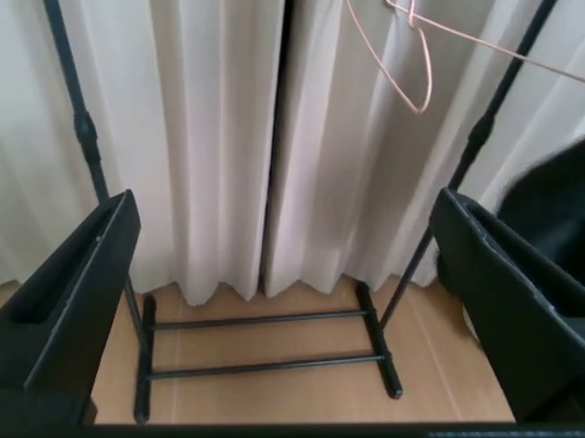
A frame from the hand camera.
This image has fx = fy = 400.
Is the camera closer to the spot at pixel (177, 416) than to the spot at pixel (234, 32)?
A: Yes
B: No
B
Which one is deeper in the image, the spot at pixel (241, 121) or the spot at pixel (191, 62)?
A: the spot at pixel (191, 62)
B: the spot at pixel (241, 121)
B
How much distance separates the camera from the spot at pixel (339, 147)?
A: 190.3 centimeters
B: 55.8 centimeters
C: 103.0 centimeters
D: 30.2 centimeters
C
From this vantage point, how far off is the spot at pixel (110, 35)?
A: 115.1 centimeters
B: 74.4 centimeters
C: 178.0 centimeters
B
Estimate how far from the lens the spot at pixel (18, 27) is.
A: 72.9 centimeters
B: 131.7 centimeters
A
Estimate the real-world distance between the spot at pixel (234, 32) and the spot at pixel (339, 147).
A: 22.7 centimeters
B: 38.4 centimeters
B
